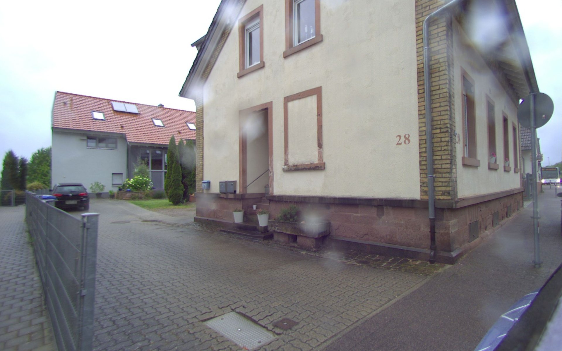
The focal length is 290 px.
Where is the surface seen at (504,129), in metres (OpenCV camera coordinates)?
(7.87, -1.41, 10.06)

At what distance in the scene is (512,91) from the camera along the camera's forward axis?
38.0 ft

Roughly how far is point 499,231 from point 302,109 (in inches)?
243

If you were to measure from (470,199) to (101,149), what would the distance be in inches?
1117

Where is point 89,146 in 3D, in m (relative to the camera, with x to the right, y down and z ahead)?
(-16.68, -2.18, 25.76)

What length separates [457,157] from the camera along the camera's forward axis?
5.54 metres

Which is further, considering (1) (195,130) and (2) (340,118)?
(1) (195,130)

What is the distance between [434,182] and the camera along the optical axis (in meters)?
5.41

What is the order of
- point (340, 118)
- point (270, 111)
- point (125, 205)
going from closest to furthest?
point (340, 118) < point (270, 111) < point (125, 205)

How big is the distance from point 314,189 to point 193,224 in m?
5.54

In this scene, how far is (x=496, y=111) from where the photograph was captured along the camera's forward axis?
8990mm

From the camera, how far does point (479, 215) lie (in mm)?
6679

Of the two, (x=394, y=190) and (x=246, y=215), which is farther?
(x=246, y=215)

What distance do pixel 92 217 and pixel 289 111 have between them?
1092 cm

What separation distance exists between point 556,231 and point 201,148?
11.4 m

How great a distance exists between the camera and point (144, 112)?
31659mm

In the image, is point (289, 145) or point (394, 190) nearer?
point (394, 190)

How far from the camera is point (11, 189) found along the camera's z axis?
881 inches

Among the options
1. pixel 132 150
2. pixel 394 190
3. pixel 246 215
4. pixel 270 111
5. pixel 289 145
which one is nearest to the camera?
pixel 394 190

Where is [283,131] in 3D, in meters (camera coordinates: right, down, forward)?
(0.17, -1.13, 8.43)

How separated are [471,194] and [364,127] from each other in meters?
2.69

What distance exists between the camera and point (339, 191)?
705 centimetres

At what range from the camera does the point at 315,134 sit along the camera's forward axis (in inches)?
299
